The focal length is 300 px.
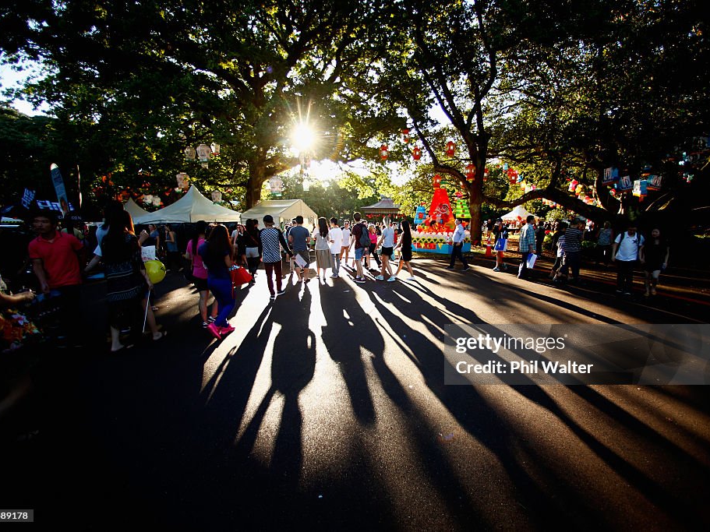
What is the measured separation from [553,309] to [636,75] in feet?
22.9

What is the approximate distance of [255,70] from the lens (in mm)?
14307

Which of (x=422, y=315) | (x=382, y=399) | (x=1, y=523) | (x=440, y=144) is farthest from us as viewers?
(x=440, y=144)

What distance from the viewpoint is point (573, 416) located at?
2.91m

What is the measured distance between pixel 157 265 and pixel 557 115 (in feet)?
46.9

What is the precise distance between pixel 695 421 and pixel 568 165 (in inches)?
668

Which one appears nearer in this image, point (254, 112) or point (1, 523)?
point (1, 523)

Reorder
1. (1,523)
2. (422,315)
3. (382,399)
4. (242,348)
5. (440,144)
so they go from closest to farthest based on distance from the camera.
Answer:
(1,523) < (382,399) < (242,348) < (422,315) < (440,144)

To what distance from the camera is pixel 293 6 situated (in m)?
13.2

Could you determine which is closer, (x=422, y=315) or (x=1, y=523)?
(x=1, y=523)

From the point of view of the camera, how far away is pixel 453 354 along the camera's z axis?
14.3ft

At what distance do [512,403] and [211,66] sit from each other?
15.0 metres

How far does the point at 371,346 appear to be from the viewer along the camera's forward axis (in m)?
4.71

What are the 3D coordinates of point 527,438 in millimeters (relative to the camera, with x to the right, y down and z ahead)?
(1520, 1526, 2617)

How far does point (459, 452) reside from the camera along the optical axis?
2.48 meters

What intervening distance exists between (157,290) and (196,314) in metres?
3.60

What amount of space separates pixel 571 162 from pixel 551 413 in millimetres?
17385

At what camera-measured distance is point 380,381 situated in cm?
368

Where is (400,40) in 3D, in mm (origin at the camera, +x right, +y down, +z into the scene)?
(2174, -10521, 14146)

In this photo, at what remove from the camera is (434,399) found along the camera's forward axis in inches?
130

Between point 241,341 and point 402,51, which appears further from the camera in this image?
point 402,51

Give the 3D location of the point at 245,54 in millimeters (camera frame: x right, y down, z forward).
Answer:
(-4209, -8183, 11969)

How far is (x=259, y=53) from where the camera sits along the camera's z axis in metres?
12.0
